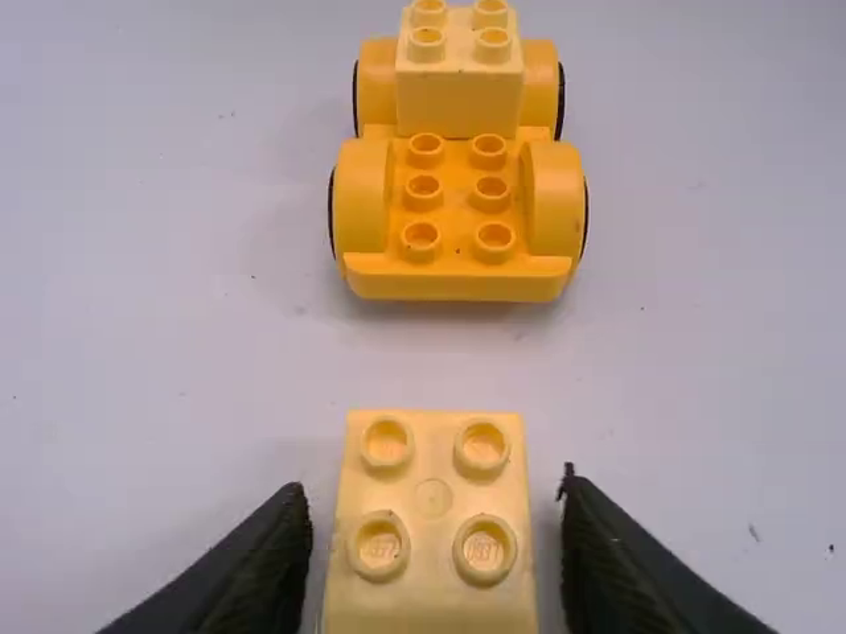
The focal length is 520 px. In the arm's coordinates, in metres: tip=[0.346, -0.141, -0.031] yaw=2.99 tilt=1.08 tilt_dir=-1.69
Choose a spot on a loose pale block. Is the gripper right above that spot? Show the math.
Loose pale block: pixel (432, 527)
Where the gripper would land: (436, 509)
Gap right in the picture: about 0.000 m
Gap up in the picture: about -0.006 m
Picture right, in the arm's axes = (cos(yaw), sin(yaw)) = (cos(2.99), sin(2.99)) = (-0.989, 0.151)
Picture up, in the arm's axes = (-sin(yaw), cos(yaw)) = (-0.151, -0.989)
Move = gap right * picture right + gap up * picture up = 0.000 * (-0.989, 0.151) + (-0.006) * (-0.151, -0.989) = (0.001, 0.006) m
Goal = tip + move = (0.346, -0.141) + (0.001, 0.006) = (0.347, -0.135) m
Length of the move = sqrt(0.001^2 + 0.006^2) = 0.006 m
Lined up (within 0.02 m)? 0.006 < 0.02, so yes
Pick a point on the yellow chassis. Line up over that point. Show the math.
Yellow chassis: pixel (458, 210)
Where the gripper would land: (436, 509)
Gap right in the picture: about 0.006 m
Gap up in the picture: about 0.064 m
Picture right, in the arm's axes = (cos(yaw), sin(yaw)) = (cos(2.99), sin(2.99)) = (-0.989, 0.151)
Picture up, in the arm's axes = (-sin(yaw), cos(yaw)) = (-0.151, -0.989)
Move = gap right * picture right + gap up * picture up = 0.006 * (-0.989, 0.151) + 0.064 * (-0.151, -0.989) = (-0.016, -0.062) m
Goal = tip + move = (0.346, -0.141) + (-0.016, -0.062) = (0.330, -0.203) m
Length of the move = sqrt((-0.016)^2 + (-0.062)^2) = 0.064 m
Lined up already (within 0.02 m)? 0.064 >= 0.02, so no
